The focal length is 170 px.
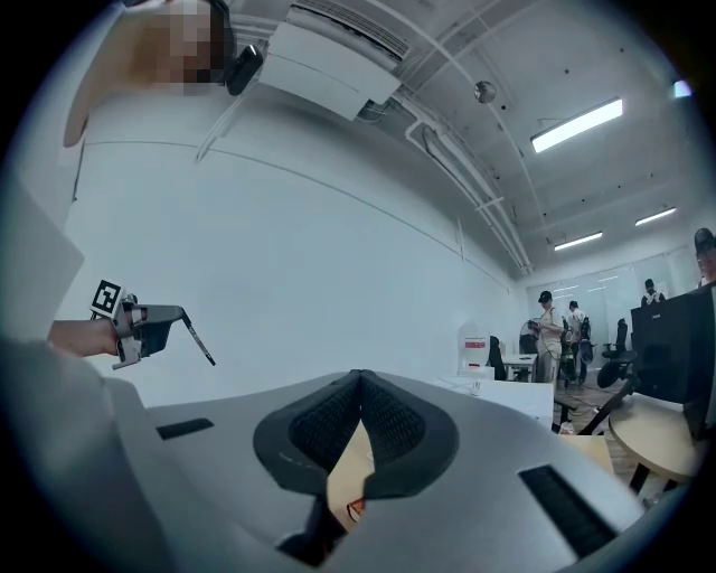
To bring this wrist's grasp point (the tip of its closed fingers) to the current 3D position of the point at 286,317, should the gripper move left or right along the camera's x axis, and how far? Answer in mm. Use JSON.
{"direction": "left", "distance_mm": 351}

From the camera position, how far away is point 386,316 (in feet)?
3.634

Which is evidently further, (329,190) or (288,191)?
(329,190)

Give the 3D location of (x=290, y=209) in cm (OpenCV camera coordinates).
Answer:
(-40.3, -43.5, 87.7)

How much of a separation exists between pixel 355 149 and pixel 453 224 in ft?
5.130

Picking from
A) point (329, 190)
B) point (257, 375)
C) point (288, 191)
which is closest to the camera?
point (257, 375)

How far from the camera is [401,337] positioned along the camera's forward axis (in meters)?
1.145

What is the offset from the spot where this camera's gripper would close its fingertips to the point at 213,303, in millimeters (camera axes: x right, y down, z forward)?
(-642, 26, 495)

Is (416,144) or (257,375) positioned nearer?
(257,375)

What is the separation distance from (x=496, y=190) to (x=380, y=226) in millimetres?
1943

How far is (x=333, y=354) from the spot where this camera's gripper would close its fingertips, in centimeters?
82.9

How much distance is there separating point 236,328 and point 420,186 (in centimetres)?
216.1

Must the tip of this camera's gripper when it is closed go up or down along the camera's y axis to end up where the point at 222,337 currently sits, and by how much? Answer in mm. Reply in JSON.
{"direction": "down", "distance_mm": 171}

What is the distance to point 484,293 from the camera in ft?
7.383

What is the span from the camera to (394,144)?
5.302ft

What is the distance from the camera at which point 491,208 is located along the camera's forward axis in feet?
6.137

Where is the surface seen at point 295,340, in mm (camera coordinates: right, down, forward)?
(-316, 267, 772)

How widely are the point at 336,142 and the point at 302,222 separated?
0.920 m

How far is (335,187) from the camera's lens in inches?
42.49

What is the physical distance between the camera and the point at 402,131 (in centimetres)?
153.1

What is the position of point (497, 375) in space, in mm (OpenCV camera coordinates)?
(1876, 1233, 1787)

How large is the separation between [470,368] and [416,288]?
1038 mm

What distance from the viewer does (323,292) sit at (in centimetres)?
90.1

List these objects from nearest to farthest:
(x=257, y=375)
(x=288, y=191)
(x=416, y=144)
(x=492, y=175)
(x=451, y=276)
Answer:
(x=257, y=375)
(x=288, y=191)
(x=416, y=144)
(x=451, y=276)
(x=492, y=175)

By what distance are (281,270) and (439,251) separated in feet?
4.978

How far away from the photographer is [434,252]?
159.7 centimetres

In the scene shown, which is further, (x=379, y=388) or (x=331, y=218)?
(x=331, y=218)
